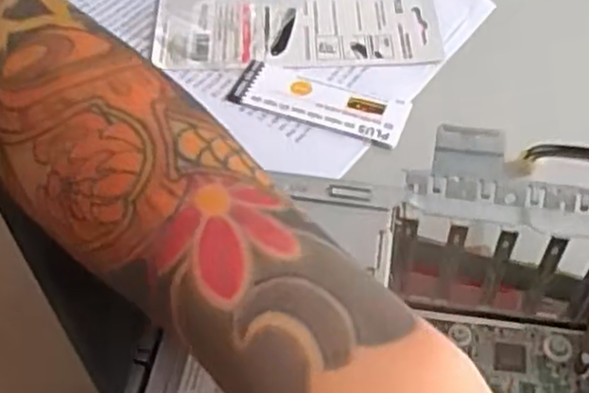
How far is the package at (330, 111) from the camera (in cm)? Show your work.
Opposite edges: (236, 81), (403, 127)
Actual size ≈ 10.3 cm
Size in pixels = √((403 - 236)² + (127 - 81)²) = 173 px
Focal length ≈ 730 px
Distance from the camera = focal length × actual size / size in pixels = 730 × 10.3 / 173 = 43.5 cm
